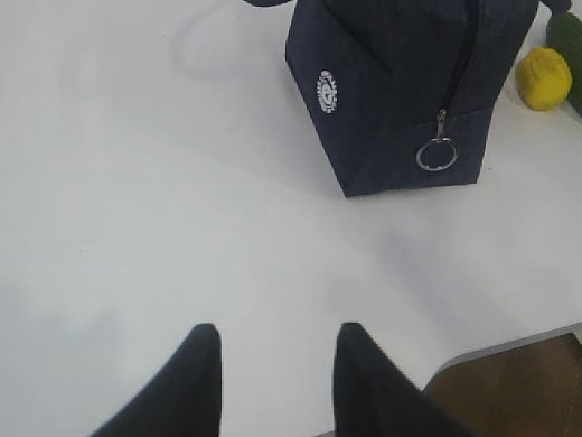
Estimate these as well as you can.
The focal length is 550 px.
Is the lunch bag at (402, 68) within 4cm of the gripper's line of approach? No.
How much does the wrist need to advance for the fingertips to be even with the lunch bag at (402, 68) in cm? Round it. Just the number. 26
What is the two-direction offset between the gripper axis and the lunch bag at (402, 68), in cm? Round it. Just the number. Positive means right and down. [8, -4]
